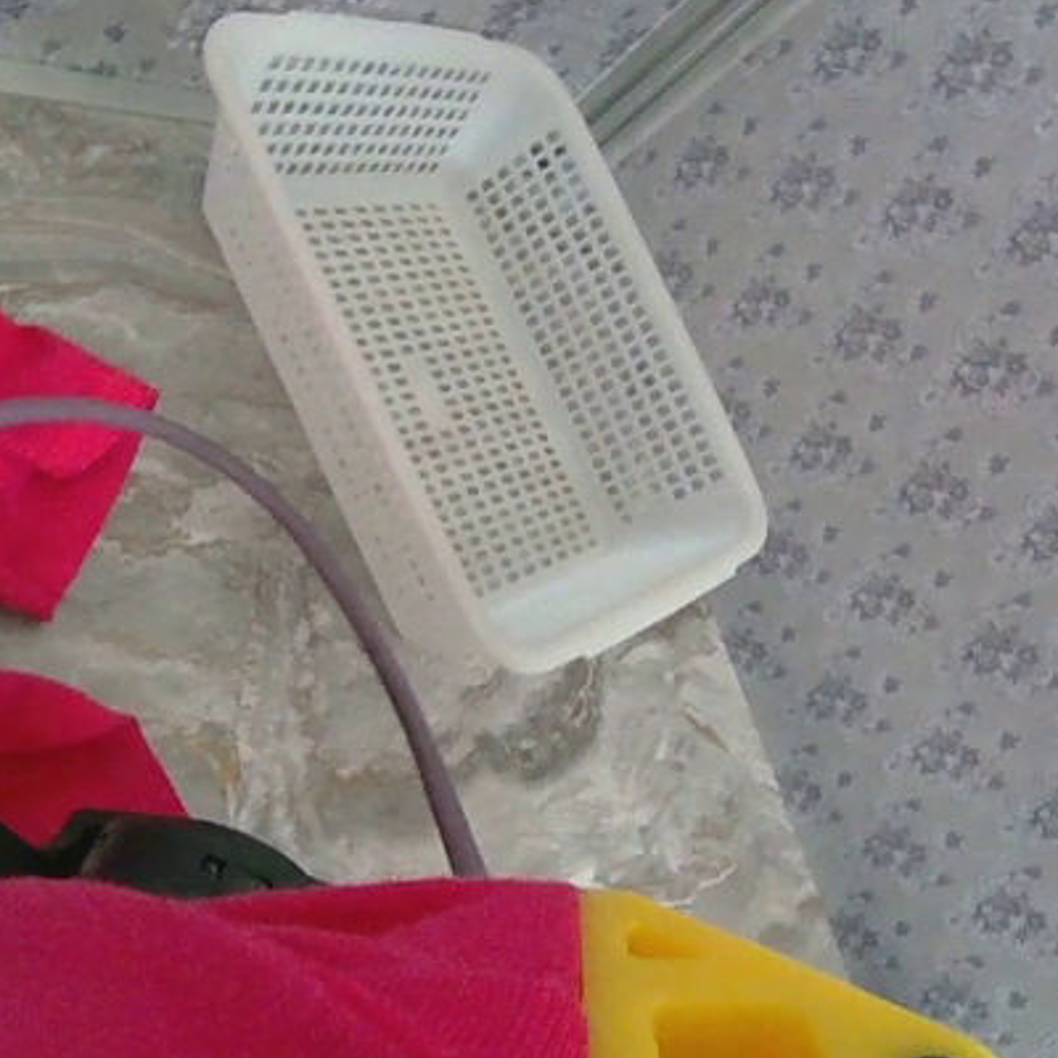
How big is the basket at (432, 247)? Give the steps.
Actual size ≈ 35.3 cm
Edges: (327, 18), (616, 641)
Size in pixels = √((616 − 327)² + (641 − 18)²) = 687 px
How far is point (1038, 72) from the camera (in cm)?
60.4
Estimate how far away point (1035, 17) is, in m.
0.601
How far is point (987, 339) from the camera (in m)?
0.649
